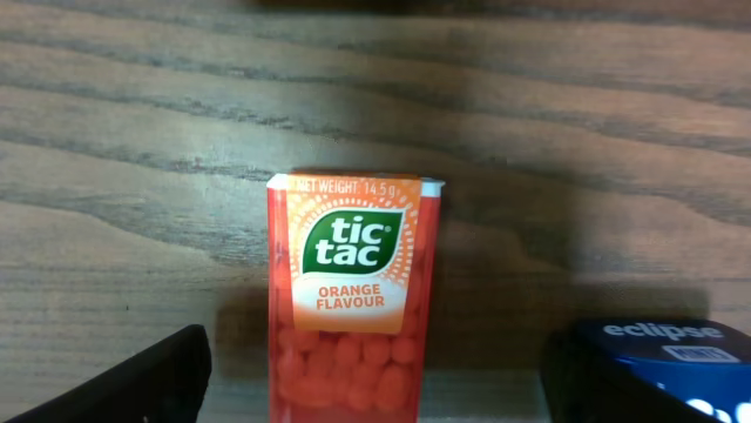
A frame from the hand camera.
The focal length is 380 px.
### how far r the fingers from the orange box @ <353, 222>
About 3.7 cm.

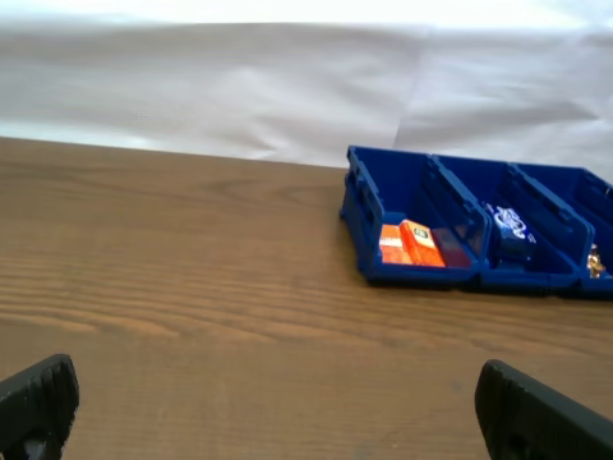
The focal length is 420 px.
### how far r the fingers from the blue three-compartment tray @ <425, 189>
About 41.4 cm.

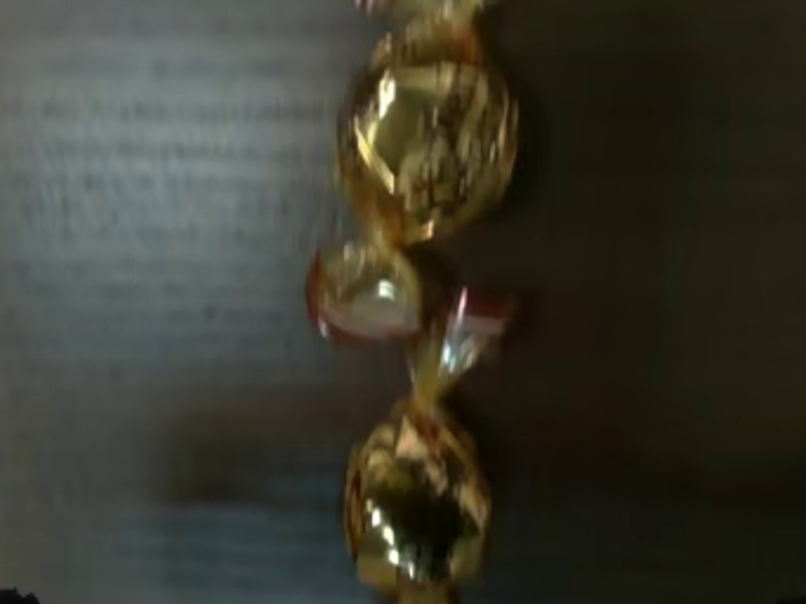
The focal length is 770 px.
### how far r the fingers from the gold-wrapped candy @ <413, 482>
About 1.5 cm.

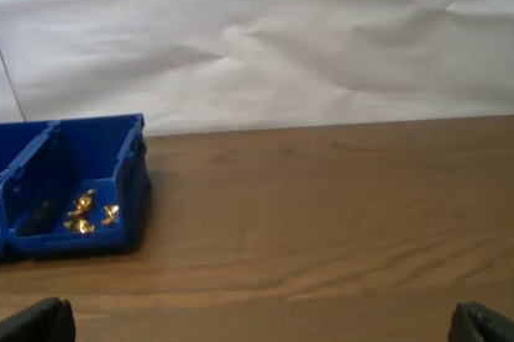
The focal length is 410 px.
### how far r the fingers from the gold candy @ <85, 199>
About 38.4 cm.

